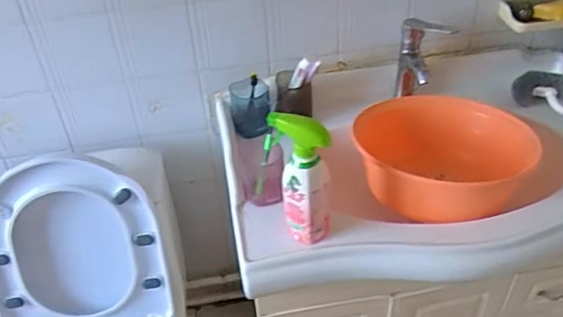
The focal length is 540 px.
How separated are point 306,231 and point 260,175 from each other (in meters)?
0.134

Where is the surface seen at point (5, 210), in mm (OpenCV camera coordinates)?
(-492, 92, 962)

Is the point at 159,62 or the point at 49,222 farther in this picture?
the point at 159,62

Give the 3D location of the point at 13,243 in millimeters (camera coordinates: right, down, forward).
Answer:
(-491, 155, 991)

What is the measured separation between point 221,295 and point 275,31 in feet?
2.630

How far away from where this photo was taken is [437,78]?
4.190ft

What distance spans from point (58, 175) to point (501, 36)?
0.954 meters

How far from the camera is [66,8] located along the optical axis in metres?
0.967

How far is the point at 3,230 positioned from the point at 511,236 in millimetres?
886

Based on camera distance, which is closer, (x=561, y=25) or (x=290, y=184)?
(x=290, y=184)

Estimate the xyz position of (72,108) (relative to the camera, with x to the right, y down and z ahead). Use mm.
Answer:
(-431, -104, 1112)

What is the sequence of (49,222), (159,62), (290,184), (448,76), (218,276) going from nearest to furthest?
1. (290,184)
2. (49,222)
3. (159,62)
4. (448,76)
5. (218,276)

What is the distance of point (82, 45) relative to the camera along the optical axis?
1.030 metres

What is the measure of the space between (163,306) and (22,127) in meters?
0.468

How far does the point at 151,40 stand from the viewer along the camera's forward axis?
3.461ft

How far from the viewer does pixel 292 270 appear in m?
0.879

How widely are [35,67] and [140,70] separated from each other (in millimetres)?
197

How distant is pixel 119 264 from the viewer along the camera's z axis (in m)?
1.042

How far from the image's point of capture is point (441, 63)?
123.9cm

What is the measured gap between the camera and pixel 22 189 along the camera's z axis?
953mm

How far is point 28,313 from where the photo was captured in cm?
106.0

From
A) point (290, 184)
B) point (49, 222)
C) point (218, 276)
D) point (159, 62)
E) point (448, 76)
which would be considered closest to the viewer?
point (290, 184)
